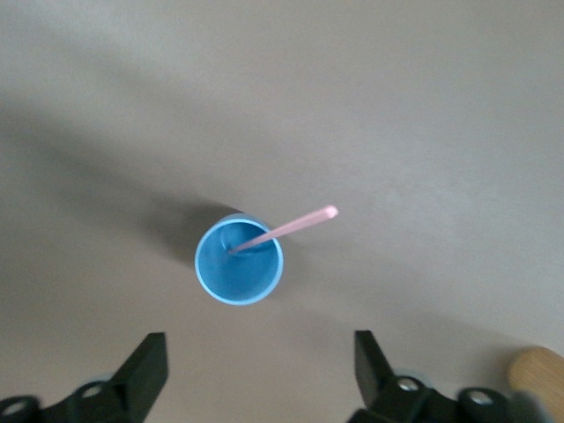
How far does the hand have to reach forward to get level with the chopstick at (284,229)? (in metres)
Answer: 0.150 m
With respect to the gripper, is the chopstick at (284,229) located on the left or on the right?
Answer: right
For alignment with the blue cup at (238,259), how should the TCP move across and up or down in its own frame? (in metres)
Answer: 0.041 m to the left, 0.022 m down
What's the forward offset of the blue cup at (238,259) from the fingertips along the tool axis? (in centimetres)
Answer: 23.6 cm
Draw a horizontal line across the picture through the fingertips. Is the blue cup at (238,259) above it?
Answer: yes
